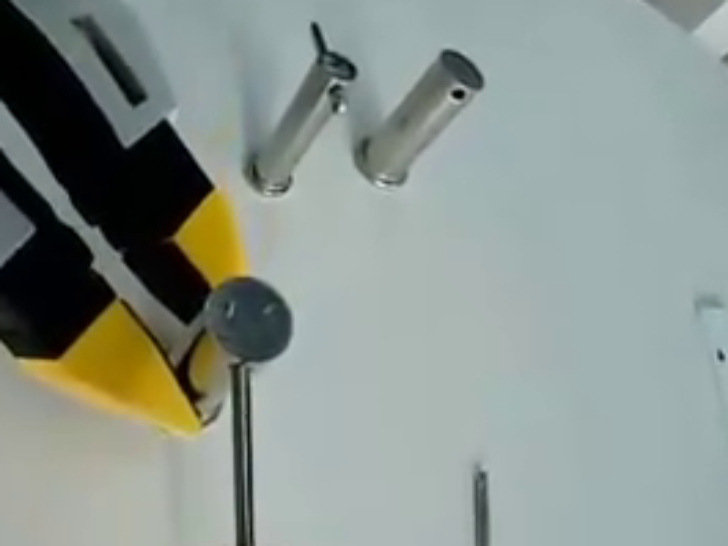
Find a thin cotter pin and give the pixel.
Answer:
(240,445)

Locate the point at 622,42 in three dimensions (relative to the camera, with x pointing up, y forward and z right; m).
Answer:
(0.231, 0.528, 0.278)

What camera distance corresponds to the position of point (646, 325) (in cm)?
31.3

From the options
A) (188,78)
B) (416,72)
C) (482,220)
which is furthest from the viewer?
(416,72)

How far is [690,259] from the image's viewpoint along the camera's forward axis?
0.39 meters

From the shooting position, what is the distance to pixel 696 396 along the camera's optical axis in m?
0.32

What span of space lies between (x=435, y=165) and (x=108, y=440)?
18.9 centimetres

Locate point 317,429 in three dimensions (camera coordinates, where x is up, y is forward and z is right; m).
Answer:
(-0.051, 0.185, -0.014)

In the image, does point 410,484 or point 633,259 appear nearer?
point 410,484

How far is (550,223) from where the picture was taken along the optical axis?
0.30 m

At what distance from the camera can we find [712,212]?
455mm

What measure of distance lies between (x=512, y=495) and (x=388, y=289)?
95mm

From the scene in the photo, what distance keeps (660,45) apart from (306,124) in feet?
2.09

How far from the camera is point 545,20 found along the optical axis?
1.439 ft

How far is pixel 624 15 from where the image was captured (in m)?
0.59

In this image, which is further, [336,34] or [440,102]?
[336,34]

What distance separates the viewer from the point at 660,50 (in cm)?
60.7

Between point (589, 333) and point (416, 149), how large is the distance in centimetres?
13.0
